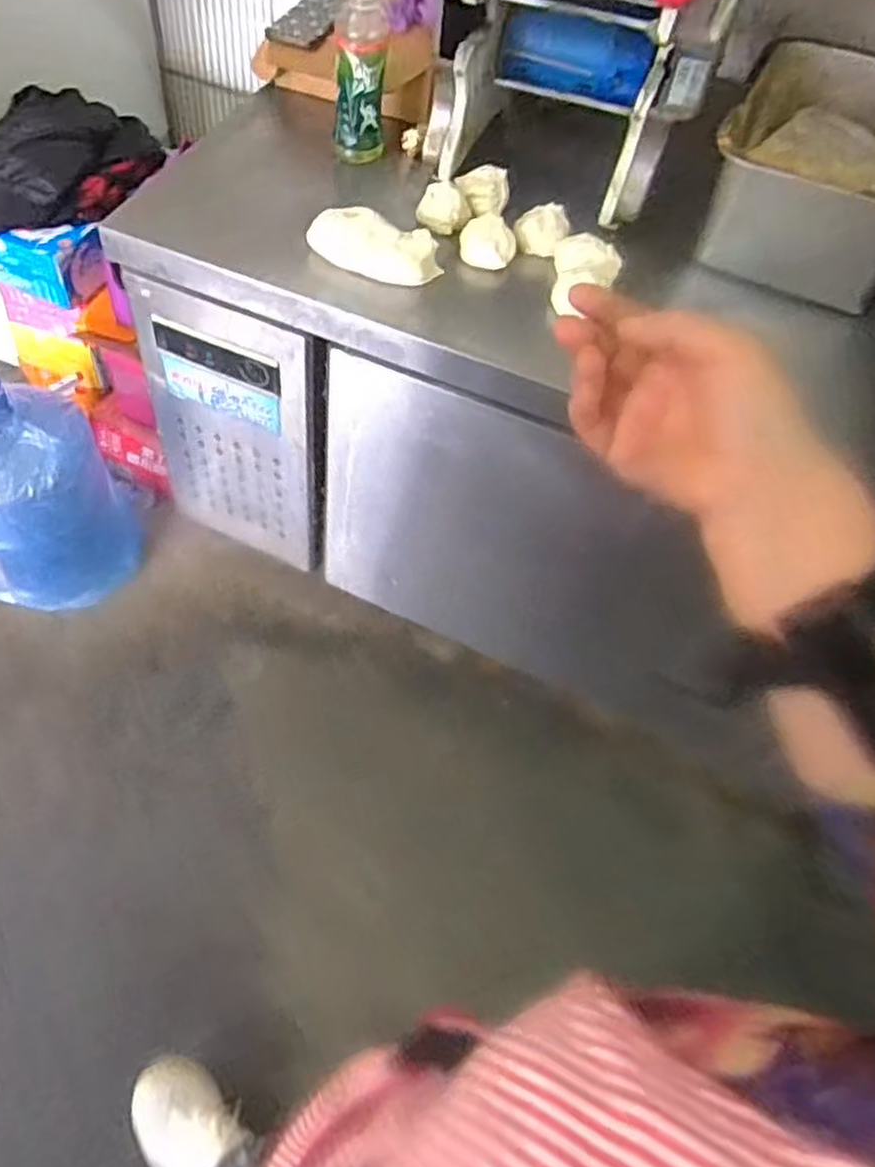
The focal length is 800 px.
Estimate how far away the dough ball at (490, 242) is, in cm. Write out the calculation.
Opposite edges: (487, 212), (487, 272)
Real size ~ 7.2 cm
Apparent size = 272 - 212 = 60 px
Distance = focal length * real size / apparent size = 800 * 7.2 / 60 = 96.0 cm
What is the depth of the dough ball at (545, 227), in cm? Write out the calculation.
Opposite edges: (514, 231), (571, 231)
Real size ~ 7.1 cm
Apparent size = 571 - 514 = 57 px
Distance = focal length * real size / apparent size = 800 * 7.1 / 57 = 99.6 cm
